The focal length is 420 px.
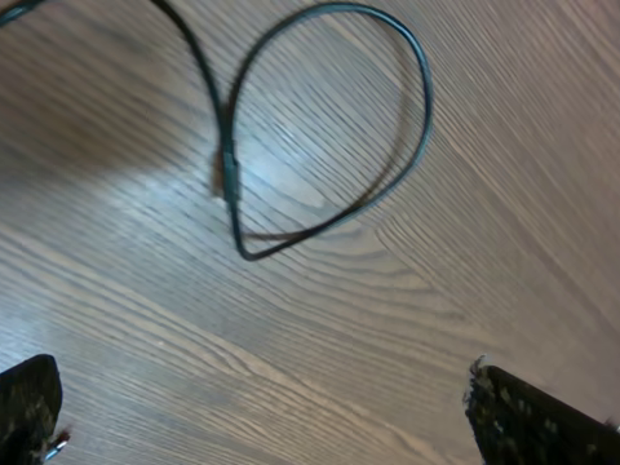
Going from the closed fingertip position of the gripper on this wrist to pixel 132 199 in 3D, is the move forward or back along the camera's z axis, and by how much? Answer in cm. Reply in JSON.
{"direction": "forward", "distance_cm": 14.5}

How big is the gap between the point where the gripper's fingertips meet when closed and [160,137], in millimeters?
184

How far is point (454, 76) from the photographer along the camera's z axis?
11.87 inches

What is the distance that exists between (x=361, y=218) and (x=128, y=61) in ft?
0.59

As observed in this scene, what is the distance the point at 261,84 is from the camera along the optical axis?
0.25 meters

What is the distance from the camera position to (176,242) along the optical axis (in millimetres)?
259

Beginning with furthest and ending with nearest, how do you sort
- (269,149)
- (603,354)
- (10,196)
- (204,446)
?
1. (603,354)
2. (204,446)
3. (269,149)
4. (10,196)

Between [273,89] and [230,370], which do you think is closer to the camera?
[273,89]

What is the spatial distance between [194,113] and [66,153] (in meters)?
0.07

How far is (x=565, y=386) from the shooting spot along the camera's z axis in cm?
48.6

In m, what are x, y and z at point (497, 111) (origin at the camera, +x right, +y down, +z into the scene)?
(0.139, -0.090, 0.326)

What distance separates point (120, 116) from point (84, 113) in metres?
0.02

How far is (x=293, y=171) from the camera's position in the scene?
0.903 feet

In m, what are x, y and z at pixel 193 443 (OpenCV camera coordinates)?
(-0.090, 0.162, 0.314)

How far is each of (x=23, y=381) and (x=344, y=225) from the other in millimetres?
244

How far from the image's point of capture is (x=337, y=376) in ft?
1.15

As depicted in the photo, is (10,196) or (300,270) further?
(300,270)

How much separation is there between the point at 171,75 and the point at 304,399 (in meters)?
0.26

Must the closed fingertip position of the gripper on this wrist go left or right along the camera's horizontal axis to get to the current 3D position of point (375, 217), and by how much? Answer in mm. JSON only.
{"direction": "right", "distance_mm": 57}

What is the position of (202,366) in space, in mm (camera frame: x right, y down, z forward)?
(-78, 96, 295)

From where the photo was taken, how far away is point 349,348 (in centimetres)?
34.4

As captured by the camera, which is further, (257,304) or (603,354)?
(603,354)

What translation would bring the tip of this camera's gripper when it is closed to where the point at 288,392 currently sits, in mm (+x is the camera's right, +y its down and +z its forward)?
(-8, 93, 240)

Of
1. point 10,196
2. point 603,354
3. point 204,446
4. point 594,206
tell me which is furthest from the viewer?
point 603,354

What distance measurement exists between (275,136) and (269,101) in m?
0.02

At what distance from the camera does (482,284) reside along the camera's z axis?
381 mm

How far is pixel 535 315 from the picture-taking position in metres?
0.42
